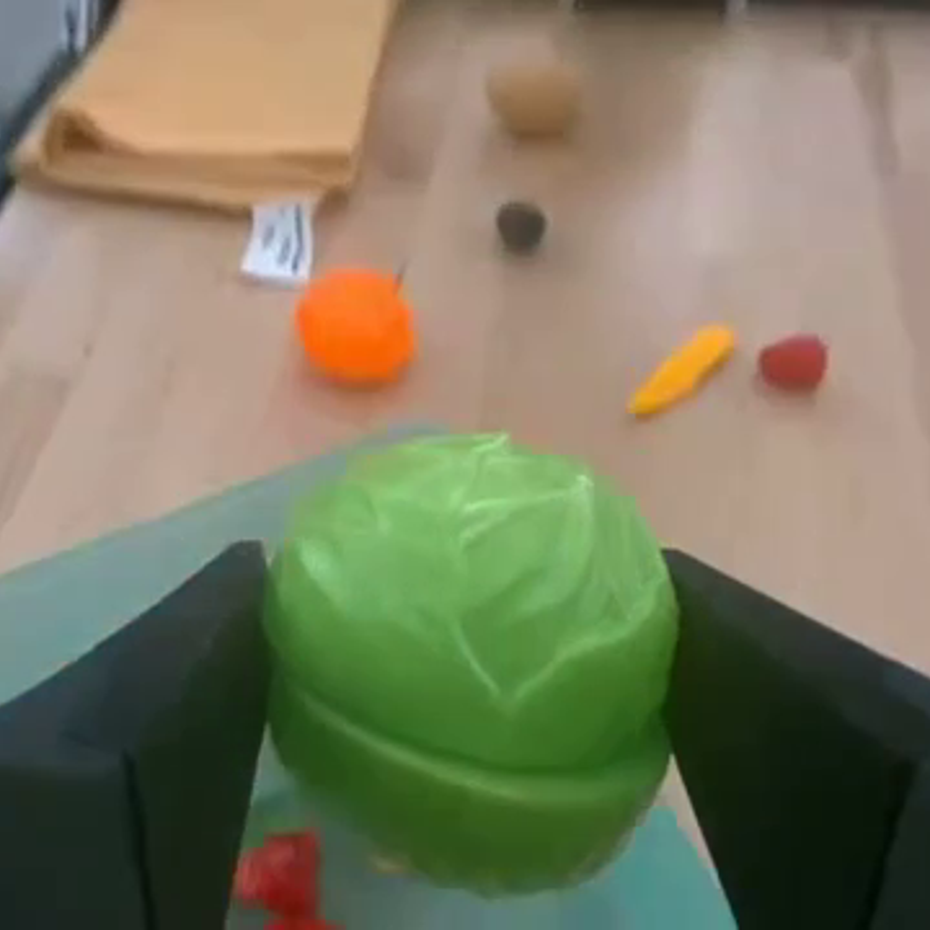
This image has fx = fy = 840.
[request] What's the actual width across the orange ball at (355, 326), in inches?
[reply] My estimate is 2.0 in.
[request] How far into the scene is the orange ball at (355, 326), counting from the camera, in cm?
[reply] Its depth is about 35.9 cm.
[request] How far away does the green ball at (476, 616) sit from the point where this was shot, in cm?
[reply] 8.3 cm or so.
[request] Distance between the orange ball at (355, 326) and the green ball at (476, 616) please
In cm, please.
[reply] About 28.7 cm.
